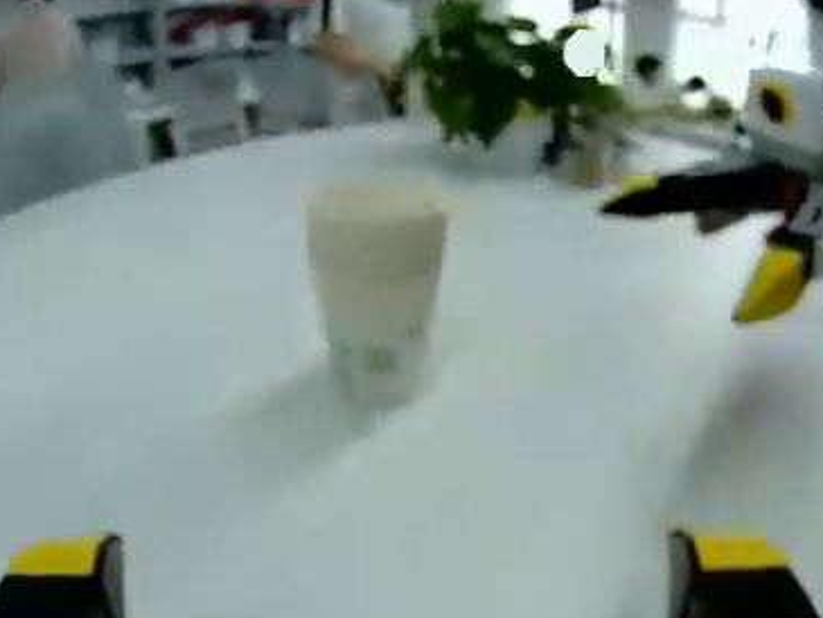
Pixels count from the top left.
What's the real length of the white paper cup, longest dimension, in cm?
12.6

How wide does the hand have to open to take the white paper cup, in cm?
6.0

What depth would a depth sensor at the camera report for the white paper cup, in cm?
20.8

